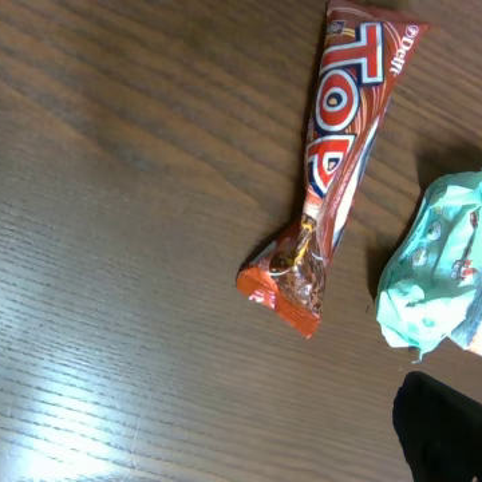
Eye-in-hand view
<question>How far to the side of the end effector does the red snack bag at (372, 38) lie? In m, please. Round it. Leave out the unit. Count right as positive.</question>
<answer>0.09</answer>
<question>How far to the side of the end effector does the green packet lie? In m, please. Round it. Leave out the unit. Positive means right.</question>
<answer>0.14</answer>
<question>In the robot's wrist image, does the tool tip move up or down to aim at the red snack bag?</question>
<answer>up</answer>
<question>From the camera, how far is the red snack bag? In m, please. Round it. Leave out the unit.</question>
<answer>0.21</answer>
